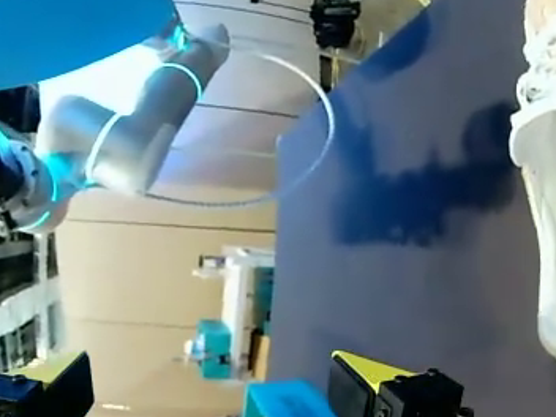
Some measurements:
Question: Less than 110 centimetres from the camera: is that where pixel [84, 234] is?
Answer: no

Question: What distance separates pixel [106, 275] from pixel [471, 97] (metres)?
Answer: 2.269 metres

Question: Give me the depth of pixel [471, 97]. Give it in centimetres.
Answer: 33.5 centimetres

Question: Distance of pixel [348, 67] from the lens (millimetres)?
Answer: 2116 millimetres

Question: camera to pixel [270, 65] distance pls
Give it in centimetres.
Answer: 218.9 centimetres

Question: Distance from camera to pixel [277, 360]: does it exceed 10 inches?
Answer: yes

